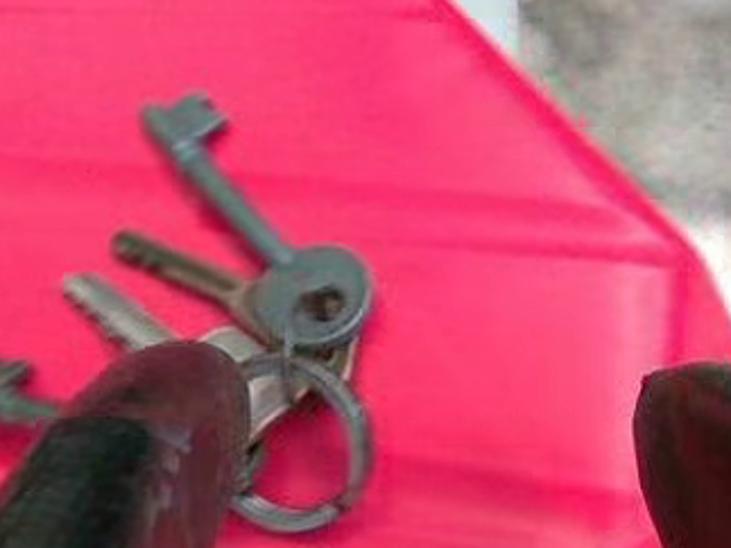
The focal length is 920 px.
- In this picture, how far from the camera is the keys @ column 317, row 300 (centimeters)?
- 16.2cm.
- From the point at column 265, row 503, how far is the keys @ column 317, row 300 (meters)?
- 0.038m.
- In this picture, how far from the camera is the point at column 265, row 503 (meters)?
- 0.144m.
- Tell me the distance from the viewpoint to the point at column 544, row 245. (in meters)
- 0.166m.
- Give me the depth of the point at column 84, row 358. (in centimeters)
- 16.8cm.
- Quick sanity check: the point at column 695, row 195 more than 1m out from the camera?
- No.
